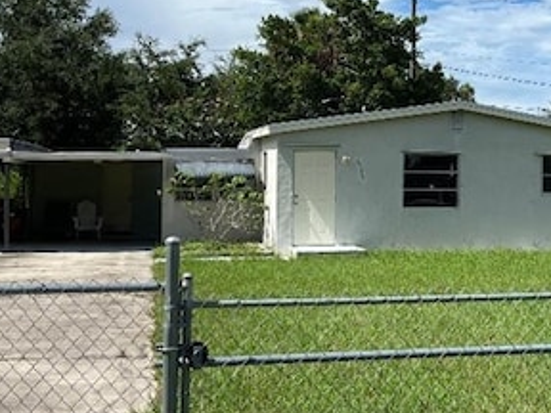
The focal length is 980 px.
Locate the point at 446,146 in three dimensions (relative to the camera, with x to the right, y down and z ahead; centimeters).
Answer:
(340, -119, 1927)

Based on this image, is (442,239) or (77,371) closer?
(77,371)

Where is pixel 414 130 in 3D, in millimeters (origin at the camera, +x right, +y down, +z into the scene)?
(2735, -1490, 19205)

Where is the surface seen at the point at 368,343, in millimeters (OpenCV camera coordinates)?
(760, 1112, 8052)

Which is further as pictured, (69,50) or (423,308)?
(69,50)

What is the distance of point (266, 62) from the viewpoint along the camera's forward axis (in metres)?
37.0

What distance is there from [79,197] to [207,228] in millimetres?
6132

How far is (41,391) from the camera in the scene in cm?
719

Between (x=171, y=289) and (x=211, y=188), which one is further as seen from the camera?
(x=211, y=188)

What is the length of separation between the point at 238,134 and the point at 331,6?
6.66m

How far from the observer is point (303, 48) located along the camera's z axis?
121 feet

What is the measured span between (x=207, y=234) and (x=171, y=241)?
18.6 m

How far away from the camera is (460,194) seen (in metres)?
19.3

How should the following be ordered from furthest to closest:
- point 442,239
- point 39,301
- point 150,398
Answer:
point 442,239
point 39,301
point 150,398

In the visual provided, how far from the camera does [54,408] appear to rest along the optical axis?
6642 millimetres

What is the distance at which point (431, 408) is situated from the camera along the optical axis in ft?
19.8

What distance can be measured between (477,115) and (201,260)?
6254mm

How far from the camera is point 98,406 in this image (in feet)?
22.0

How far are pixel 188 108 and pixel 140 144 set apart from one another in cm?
238

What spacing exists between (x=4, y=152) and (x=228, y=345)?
13.1 meters

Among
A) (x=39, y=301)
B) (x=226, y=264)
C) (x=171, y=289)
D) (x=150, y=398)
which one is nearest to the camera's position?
(x=171, y=289)

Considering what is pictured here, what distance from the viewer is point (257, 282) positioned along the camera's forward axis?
44.7ft

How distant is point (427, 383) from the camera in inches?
266
